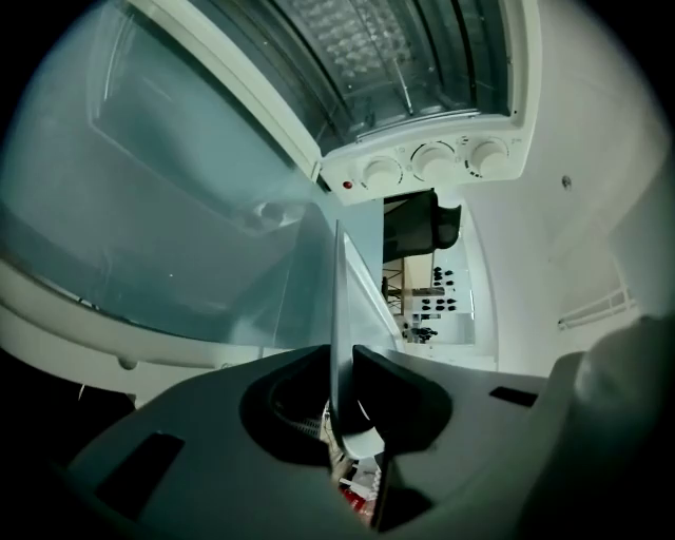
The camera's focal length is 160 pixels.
Does the spot at (410, 265) lie farther from the camera than the spot at (284, 164)? True or false?

True.

how far between the spot at (232, 274) and the spot at (284, 164)
A rough figure will do.

14 centimeters.

Work out whether the spot at (452, 253) or the spot at (232, 274) is the more distant one.

The spot at (452, 253).

Farther one, the spot at (331, 147) or the spot at (242, 154)?

The spot at (331, 147).

Tell me how far into the scene the spot at (246, 235) sits, measured from the camera. A rough figure will do.

13 centimeters.

